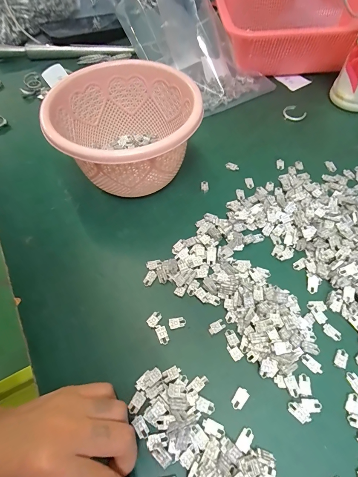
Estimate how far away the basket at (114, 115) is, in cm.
29.1
